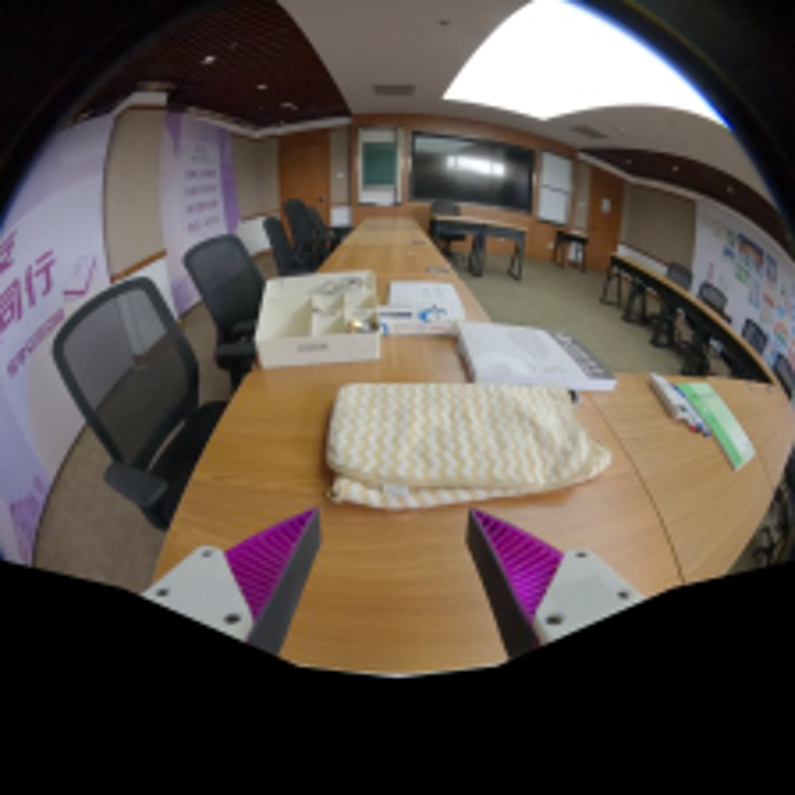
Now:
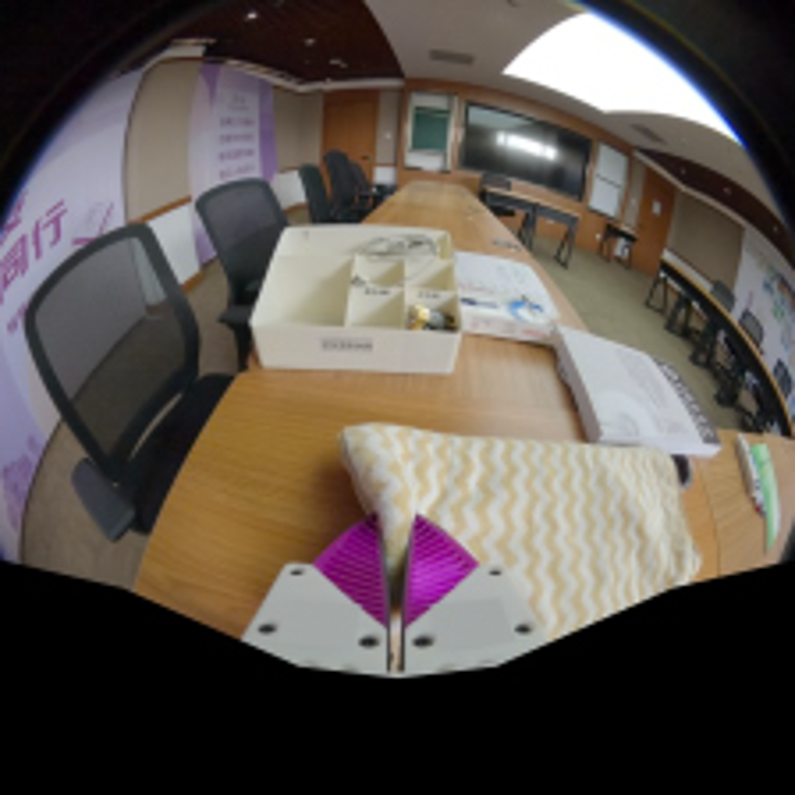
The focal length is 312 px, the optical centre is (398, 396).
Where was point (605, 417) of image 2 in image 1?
[481, 367]
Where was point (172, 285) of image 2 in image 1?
[172, 325]
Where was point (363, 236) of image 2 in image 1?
[318, 281]
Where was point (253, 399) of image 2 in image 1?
[259, 384]
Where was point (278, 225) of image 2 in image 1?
[250, 271]
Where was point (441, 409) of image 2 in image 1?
[372, 377]
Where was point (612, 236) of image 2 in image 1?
[564, 242]
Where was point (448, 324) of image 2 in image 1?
[373, 329]
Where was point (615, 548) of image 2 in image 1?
[481, 430]
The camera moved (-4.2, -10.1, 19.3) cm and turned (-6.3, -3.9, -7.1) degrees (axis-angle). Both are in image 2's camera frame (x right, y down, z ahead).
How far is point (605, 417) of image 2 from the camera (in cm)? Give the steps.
In image 1: (481, 367)
Lens distortion: too large to triangulate
Depth by eye: about 26.9 cm
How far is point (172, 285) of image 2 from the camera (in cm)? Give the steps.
In image 1: (172, 325)
Lens distortion: too large to triangulate
Depth by eye: about 59.5 cm
